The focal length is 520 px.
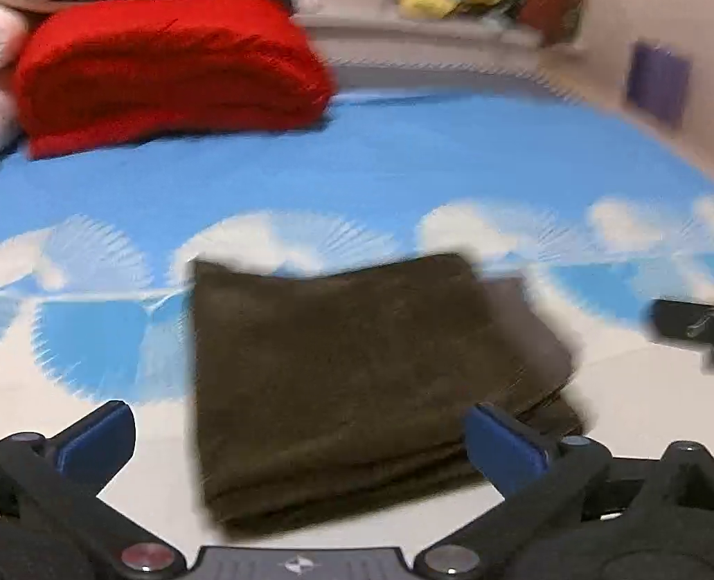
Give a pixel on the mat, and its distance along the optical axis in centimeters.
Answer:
(386, 166), 85.7 centimeters

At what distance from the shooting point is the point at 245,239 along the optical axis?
2.204ft

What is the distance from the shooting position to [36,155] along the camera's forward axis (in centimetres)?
80.6

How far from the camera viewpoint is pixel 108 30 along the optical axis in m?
0.705

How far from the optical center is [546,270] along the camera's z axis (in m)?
0.667

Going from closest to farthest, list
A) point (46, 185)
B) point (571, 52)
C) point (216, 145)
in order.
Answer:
point (46, 185) → point (216, 145) → point (571, 52)

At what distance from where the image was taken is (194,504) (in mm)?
385

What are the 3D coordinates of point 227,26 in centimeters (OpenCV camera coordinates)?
(-21.3, -45.1, 77.7)

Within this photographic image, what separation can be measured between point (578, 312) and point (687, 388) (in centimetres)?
17.5

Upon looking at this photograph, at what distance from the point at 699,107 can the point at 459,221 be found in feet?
3.813

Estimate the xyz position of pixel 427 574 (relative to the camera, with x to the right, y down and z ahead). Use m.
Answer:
(0.010, 0.038, 0.061)

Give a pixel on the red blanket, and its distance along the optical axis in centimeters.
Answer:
(172, 69), 78.6 centimeters

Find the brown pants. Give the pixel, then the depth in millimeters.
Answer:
(359, 381), 419 millimeters

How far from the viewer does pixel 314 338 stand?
0.455m

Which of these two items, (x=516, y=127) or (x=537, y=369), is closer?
(x=537, y=369)

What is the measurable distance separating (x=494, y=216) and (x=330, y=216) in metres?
0.252

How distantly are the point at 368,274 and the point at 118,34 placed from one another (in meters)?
0.597

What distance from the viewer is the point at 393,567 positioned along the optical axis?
62mm

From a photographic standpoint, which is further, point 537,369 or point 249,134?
point 249,134

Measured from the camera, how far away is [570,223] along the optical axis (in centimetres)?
76.8
